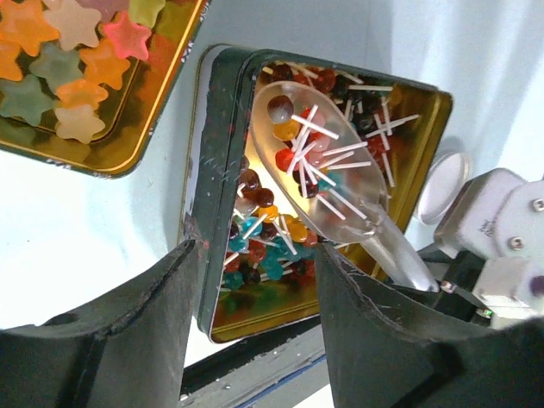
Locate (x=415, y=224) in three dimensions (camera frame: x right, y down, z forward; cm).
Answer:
(16.0, 2.3, 41.8)

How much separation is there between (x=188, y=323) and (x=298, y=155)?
0.401 feet

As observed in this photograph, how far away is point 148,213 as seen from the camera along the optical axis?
8.82 inches

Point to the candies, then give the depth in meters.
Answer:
(265, 249), 0.278 meters

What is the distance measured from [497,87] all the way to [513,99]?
0.153ft

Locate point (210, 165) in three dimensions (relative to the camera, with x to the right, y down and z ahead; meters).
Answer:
(-0.034, -0.021, 0.202)

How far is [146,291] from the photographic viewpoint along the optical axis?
3.58 inches

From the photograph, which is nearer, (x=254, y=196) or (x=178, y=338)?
(x=178, y=338)

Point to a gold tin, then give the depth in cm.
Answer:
(213,170), 20.0 cm

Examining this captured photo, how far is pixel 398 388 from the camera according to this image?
62mm

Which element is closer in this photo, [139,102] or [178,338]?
[178,338]

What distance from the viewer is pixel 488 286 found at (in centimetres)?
15.1

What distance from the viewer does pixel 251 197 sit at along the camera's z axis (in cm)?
24.7

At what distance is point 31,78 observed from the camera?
15.5 cm

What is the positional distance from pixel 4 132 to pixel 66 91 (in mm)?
30

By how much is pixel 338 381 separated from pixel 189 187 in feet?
0.50

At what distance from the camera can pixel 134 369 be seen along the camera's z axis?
2.90 inches

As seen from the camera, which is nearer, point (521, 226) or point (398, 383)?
point (398, 383)

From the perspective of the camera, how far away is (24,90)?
0.15m
